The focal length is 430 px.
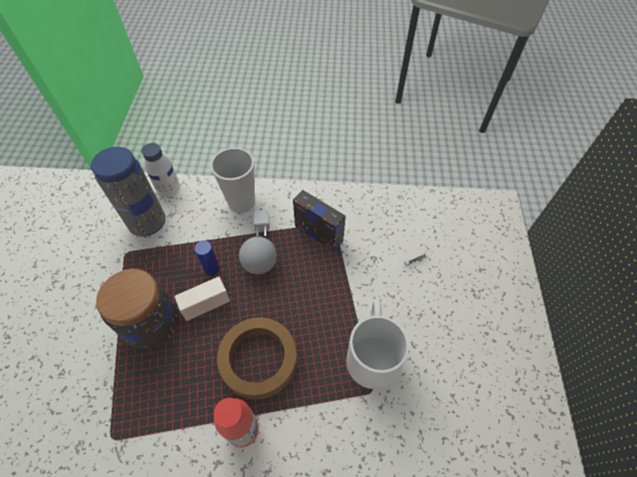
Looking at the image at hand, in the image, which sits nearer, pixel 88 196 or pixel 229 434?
pixel 229 434

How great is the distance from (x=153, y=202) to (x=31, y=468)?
38.5 cm

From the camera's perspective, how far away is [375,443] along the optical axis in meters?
0.554

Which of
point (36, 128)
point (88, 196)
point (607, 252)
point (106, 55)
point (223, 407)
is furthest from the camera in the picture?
point (36, 128)

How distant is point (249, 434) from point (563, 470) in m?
0.391

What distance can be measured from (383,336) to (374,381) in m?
0.072

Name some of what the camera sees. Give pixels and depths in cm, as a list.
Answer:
- cup [238, 187]: 68.1 cm
- bottle [236, 422]: 46.4 cm
- block [202, 298]: 62.0 cm
- jar [137, 308]: 54.5 cm

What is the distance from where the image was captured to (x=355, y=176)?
5.506ft

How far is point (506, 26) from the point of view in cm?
143.8

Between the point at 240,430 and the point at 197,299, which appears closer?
the point at 240,430

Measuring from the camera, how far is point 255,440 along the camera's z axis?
55.5cm

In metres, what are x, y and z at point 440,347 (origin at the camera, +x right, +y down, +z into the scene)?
(0.175, 0.157, 0.622)

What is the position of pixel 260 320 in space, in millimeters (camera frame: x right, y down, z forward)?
(-83, 117, 617)

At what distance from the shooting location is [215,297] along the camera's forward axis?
2.061ft

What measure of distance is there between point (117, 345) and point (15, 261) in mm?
243

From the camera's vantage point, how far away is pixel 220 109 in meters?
1.882

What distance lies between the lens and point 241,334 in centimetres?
60.8

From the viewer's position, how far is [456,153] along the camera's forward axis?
1.744 metres
